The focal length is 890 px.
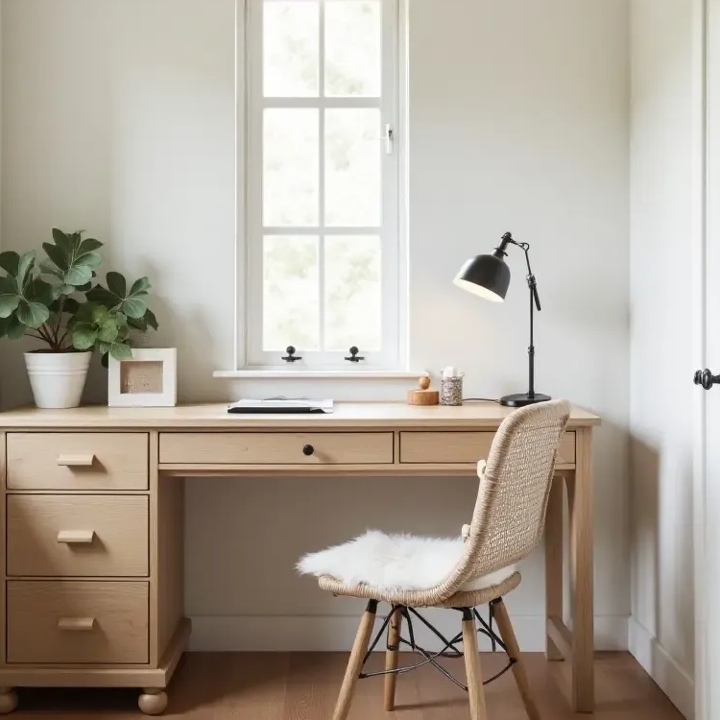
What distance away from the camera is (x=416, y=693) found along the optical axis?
2.63 meters

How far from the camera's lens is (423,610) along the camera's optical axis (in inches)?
118

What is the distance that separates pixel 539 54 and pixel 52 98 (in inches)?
62.9

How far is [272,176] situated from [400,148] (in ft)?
1.44

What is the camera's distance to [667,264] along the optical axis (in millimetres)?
2599

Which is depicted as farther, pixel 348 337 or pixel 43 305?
pixel 348 337

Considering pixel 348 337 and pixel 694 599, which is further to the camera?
pixel 348 337

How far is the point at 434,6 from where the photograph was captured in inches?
112

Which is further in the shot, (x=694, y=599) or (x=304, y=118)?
(x=304, y=118)

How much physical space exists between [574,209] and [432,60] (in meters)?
0.67

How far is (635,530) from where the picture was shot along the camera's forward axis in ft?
9.59

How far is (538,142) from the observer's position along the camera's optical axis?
9.50 feet

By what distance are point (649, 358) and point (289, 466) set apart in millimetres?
1163

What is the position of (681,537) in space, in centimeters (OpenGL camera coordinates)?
(89, -49, -254)

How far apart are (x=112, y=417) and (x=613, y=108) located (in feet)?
6.10

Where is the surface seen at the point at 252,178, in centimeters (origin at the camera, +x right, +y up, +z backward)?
(-36, 61, -291)

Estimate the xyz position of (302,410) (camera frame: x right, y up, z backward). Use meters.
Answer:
(-0.17, -0.14, -2.57)

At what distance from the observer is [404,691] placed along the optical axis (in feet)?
8.68

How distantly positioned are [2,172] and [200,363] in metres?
0.90

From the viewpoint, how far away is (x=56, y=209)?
2.83 meters

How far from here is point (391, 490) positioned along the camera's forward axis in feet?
9.65
